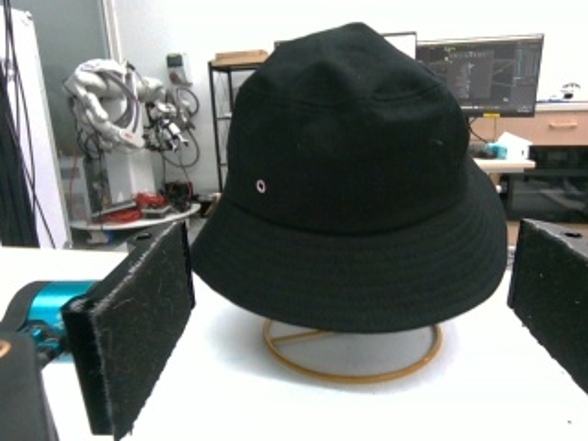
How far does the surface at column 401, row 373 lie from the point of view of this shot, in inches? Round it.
approximately 11 in

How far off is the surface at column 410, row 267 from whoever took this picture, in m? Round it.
approximately 0.27 m

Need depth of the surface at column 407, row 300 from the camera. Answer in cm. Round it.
approximately 26 cm

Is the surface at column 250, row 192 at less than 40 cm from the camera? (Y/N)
Y

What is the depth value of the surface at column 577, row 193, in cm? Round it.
approximately 230 cm

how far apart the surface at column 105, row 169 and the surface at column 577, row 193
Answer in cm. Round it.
approximately 321 cm

